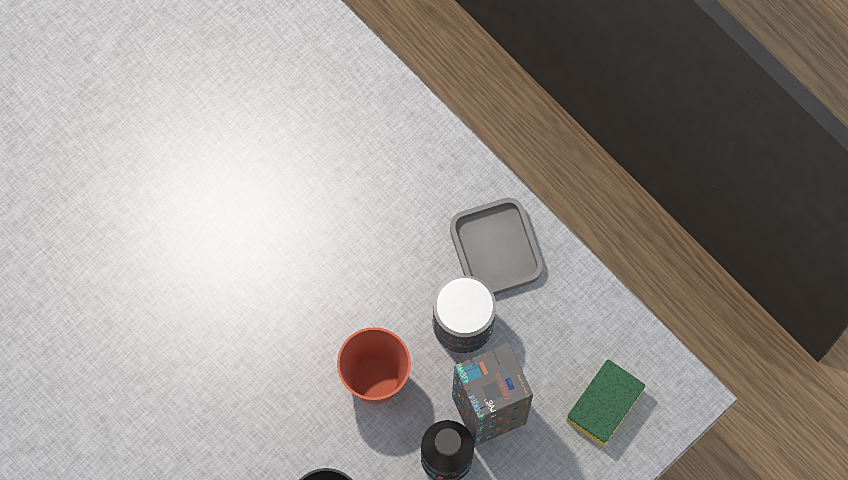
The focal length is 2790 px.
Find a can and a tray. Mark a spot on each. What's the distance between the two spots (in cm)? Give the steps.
Can: at (464, 314), depth: about 328.0 cm
Tray: at (497, 245), depth: about 340.9 cm
Gap in the image plane: about 9.1 cm
Depth gap = 340.9 - 328.0 = 12.9 cm
Distance = sqrt(gap in the image plane^2 + depth gap^2) = sqrt(9.1^2 + 12.9^2) = 15.8 cm
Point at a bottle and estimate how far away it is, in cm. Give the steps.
Pixel: (447, 450)
Opposite edges: (421, 450), (473, 450)
Size in the image = 473 - 421 = 52 px
True size: about 6.1 cm
Depth = focal length * true size / size in the image = 2790 * 6.1 / 52 = 327.3 cm
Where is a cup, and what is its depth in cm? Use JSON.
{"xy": [373, 364], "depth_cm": 337.3}
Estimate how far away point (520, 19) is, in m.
4.020
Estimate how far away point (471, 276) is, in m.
3.294
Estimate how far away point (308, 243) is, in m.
3.411
